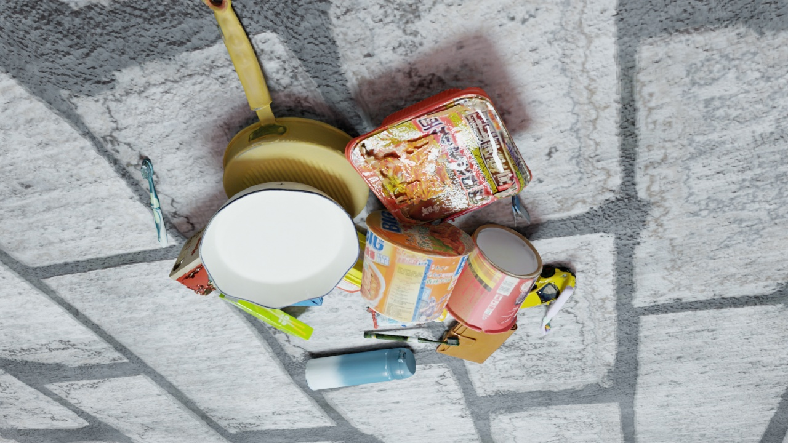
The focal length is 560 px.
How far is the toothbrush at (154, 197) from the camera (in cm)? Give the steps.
Edge pixels: (144, 158), (163, 247)
True span parallel to the image plane: about 13.6 cm
Span in pixels = sqrt((163 - 144)^2 + (247 - 158)^2) = 91 px
Depth = focal length * true span / span in pixels = 560 * 13.6 / 91 = 83.7 cm
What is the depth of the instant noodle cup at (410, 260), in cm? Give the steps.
Edge pixels: (365, 248), (473, 248)
True span parallel to the image plane: about 14.9 cm
Span in pixels = 473 - 365 = 108 px
Depth = focal length * true span / span in pixels = 560 * 14.9 / 108 = 77.3 cm
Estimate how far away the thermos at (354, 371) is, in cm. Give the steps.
Edge pixels: (305, 375), (415, 361)
True span parallel to the image plane: about 22.2 cm
Span in pixels = sqrt((415 - 305)^2 + (375 - 361)^2) = 111 px
Depth = focal length * true span / span in pixels = 560 * 22.2 / 111 = 112.0 cm
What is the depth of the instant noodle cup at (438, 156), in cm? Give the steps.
Edge pixels: (376, 196), (505, 126)
True span parallel to the image plane: about 18.0 cm
Span in pixels = sqrt((505 - 376)^2 + (196 - 126)^2) = 147 px
Depth = focal length * true span / span in pixels = 560 * 18.0 / 147 = 68.6 cm
